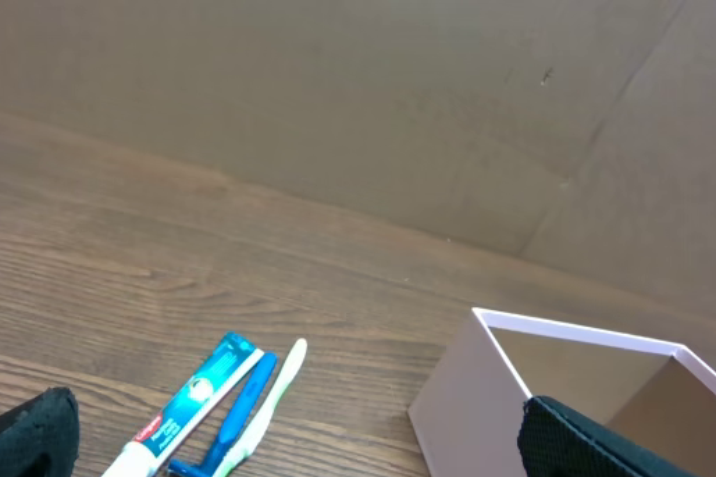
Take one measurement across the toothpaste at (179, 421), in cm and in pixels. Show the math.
Real span ≈ 2.0 cm
Edges: (164, 407), (189, 430)
Span in pixels = √((189 − 164)² + (430 − 407)²) = 34 px
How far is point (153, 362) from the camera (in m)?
0.305
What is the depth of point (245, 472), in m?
0.258
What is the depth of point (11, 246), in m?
0.359
